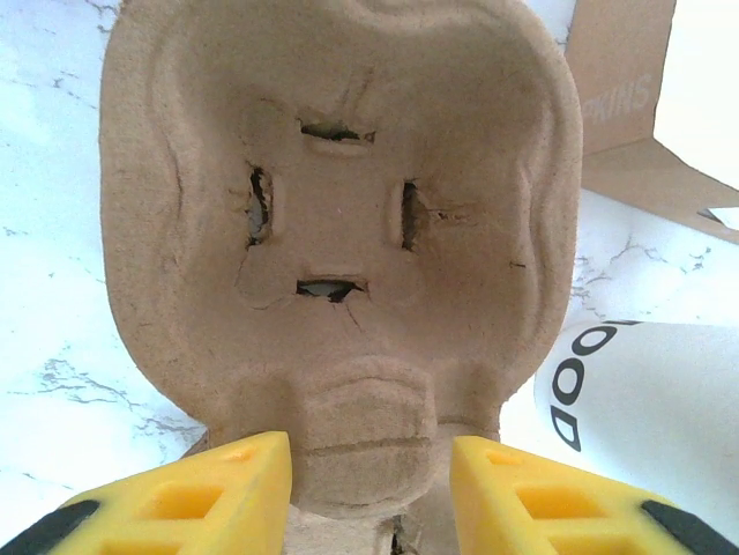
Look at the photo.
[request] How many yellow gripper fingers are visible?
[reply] Two
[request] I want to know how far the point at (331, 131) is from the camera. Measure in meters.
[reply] 0.14 metres.
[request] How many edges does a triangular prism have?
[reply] Nine
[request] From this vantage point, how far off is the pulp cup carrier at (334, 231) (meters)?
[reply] 0.14 metres.
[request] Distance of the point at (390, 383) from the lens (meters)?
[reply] 0.10 metres.
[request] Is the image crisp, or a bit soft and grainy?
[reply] A bit soft and grainy
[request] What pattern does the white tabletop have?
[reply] Grey marble-like veins
